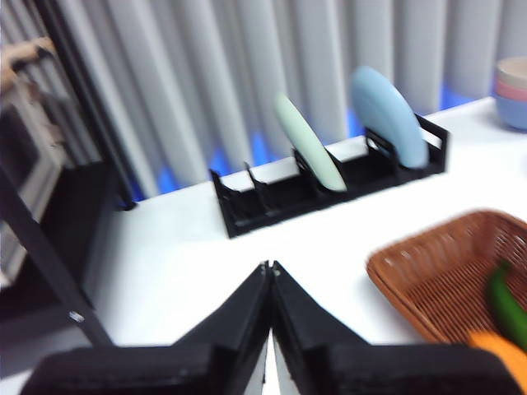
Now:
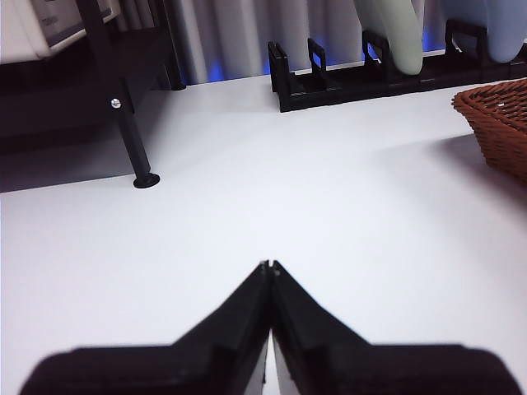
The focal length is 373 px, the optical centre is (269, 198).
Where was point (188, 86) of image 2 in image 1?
[140, 203]
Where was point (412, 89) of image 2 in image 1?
[340, 200]
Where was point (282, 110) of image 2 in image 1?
[229, 236]
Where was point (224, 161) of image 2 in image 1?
[181, 317]
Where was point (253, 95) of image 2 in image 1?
[201, 212]
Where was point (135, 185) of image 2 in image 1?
hidden
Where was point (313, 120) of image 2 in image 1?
[257, 249]
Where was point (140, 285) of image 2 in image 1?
out of view
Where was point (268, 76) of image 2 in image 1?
[214, 182]
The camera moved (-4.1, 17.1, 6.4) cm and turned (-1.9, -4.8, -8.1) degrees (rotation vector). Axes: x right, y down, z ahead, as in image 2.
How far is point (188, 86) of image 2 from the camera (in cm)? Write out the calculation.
Match in image 1: (140, 203)
Lens distortion: small
Corrected for the turn = (140, 203) rotated by (1.9, 4.8, 8.1) degrees = (175, 175)
Shift in y = 175 − 86 = 89 px
Pixels from centre = 175 − 198 = -23 px
Depth = (focal length × move down − pixels from centre × move ahead) / shift = (373 × 17.1 − (-23) × 6.4) / 89 = (6378.3 − (-147.2)) / 89 = 6525.5 / 89 = 73.3 cm
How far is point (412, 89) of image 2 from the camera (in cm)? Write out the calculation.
Match in image 1: (340, 200)
Lens distortion: small
Corrected for the turn = (340, 200) rotated by (1.9, 4.8, 8.1) degrees = (373, 200)
Shift in y = 200 − 89 = 111 px
Pixels from centre = 200 − 198 = 2 px
Depth = (focal length × move down − pixels from centre × move ahead) / shift = (373 × 17.1 − 2 × 6.4) / 111 = (6378.3 − 12.8) / 111 = 6365.5 / 111 = 57.3 cm
